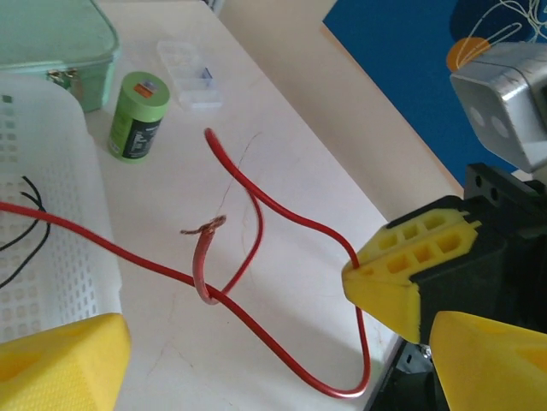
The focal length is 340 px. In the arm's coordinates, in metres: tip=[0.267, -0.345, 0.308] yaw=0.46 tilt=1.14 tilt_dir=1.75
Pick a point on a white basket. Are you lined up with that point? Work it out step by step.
White basket: pixel (71, 282)
Where the gripper would land, going straight down: (112, 406)
Error right in the picture ≈ -0.062 m
Error up in the picture ≈ 0.078 m
Picture right, in the arm's axes = (cos(yaw), sin(yaw)) = (cos(0.46), sin(0.46)) = (0.896, 0.444)
Picture up, in the arm's axes = (-sin(yaw), cos(yaw)) = (-0.444, 0.896)
Move = error right * picture right + error up * picture up = -0.062 * (0.896, 0.444) + 0.078 * (-0.444, 0.896) = (-0.090, 0.042) m
New position = tip + move = (0.267, -0.345) + (-0.090, 0.042) = (0.177, -0.303) m
Distance to move = sqrt((-0.090)^2 + 0.042^2) = 0.099 m
Lined up (within 0.02 m)? 0.099 >= 0.02, so no
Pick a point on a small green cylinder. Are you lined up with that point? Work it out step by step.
Small green cylinder: pixel (143, 100)
Where the gripper would land, going straight down: (112, 406)
Error right in the picture ≈ -0.056 m (measured in the arm's xy plane; from this camera angle, the point appears right of the landing spot)
Error up in the picture ≈ 0.261 m
Picture right, in the arm's axes = (cos(yaw), sin(yaw)) = (cos(0.46), sin(0.46)) = (0.896, 0.444)
Picture up, in the arm's axes = (-sin(yaw), cos(yaw)) = (-0.444, 0.896)
Move = error right * picture right + error up * picture up = -0.056 * (0.896, 0.444) + 0.261 * (-0.444, 0.896) = (-0.166, 0.209) m
New position = tip + move = (0.267, -0.345) + (-0.166, 0.209) = (0.101, -0.136) m
Distance to move = sqrt((-0.166)^2 + 0.209^2) = 0.267 m
Lined up (within 0.02 m)? 0.267 >= 0.02, so no
